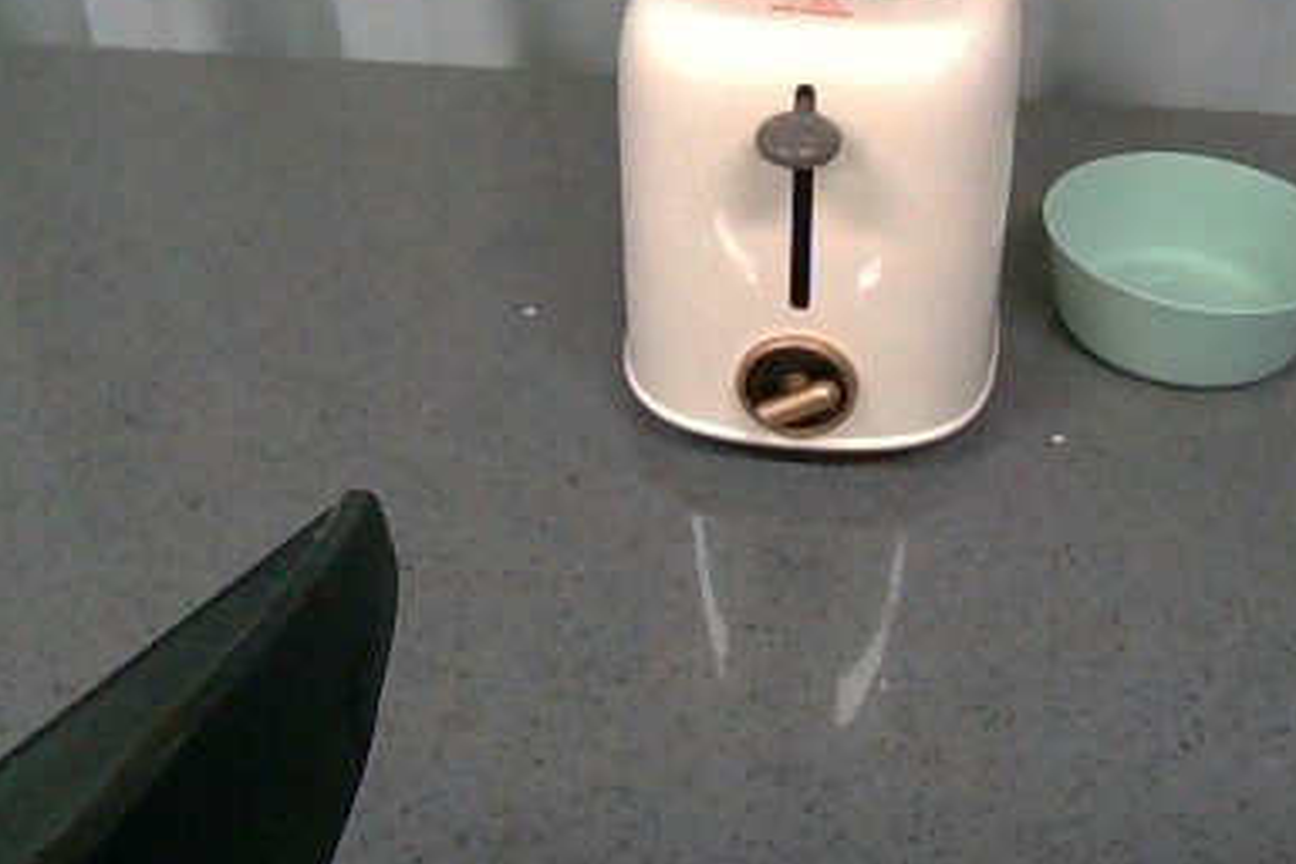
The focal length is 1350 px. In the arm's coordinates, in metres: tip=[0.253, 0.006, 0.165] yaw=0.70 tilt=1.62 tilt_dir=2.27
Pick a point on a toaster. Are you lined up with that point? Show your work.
Toaster: at (815, 197)
Going straight down, the gripper lands: below the image
Offset right in the image ≈ 0.000 m
Offset up in the image ≈ 0.281 m
Image right, in the arm's axes = (cos(yaw), sin(yaw)) = (cos(0.70), sin(0.70)) = (0.765, 0.644)
Image up, in the arm's axes = (-sin(yaw), cos(yaw)) = (-0.644, 0.765)
Move = offset right × image right + offset up × image up = 0.000 × (0.765, 0.644) + 0.281 × (-0.644, 0.765) = (-0.181, 0.215) m
New position = tip + move = (0.253, 0.006) + (-0.181, 0.215) = (0.072, 0.221) m
Distance to move = √((-0.181)² + 0.215²) = 0.281 m
Lined up (within 0.02 m)? 0.281 ≥ 0.02, so no
